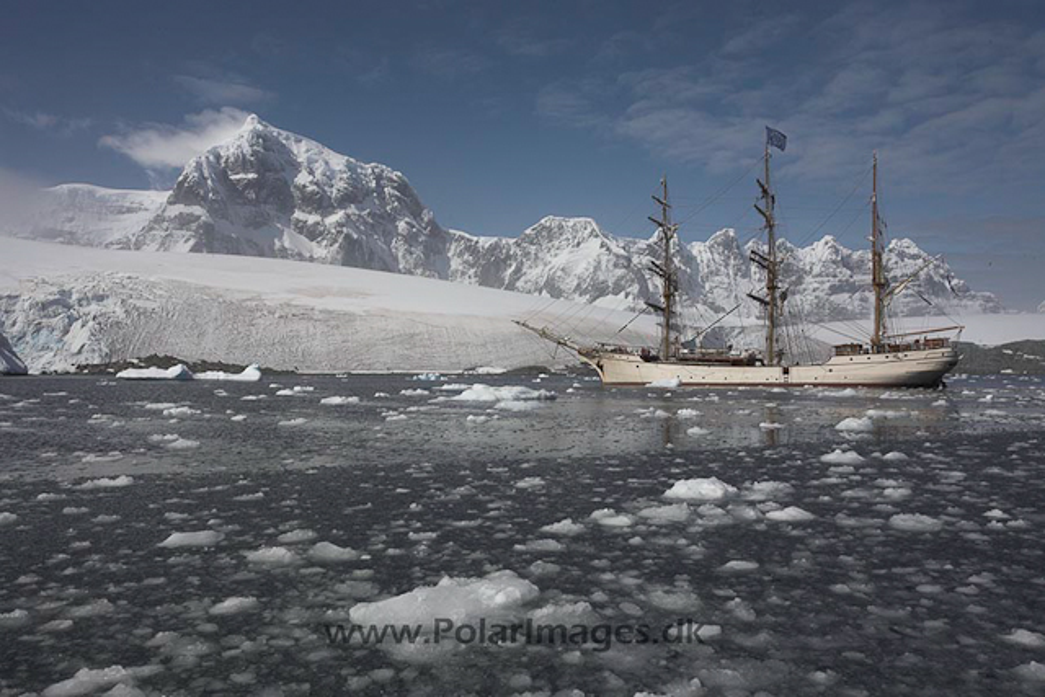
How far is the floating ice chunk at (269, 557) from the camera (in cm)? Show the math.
Opposite edges: (246, 556), (298, 556)
Actual span ≈ 39.3 cm
Span in the image = 298 - 246 = 52 px
Focal length ≈ 650 px
Depth = focal length * actual span / span in the image = 650 * 39.3 / 52 = 491.2 cm
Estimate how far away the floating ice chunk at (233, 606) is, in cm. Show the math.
Opposite edges: (208, 611), (257, 600)
Actual span ≈ 29.8 cm
Span in the image = sqrt((257 - 208)^2 + (611 - 600)^2) = 50 px
Depth = focal length * actual span / span in the image = 650 * 29.8 / 50 = 387.4 cm
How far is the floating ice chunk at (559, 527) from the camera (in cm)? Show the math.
Opposite edges: (540, 529), (584, 529)
Actual span ≈ 39.2 cm
Span in the image = 584 - 540 = 44 px
Depth = focal length * actual span / span in the image = 650 * 39.2 / 44 = 579.1 cm
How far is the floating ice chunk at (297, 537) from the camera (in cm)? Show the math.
Opposite edges: (277, 540), (316, 532)
Actual span ≈ 33.3 cm
Span in the image = sqrt((316 - 277)^2 + (540 - 532)^2) = 40 px
Depth = focal length * actual span / span in the image = 650 * 33.3 / 40 = 541.1 cm
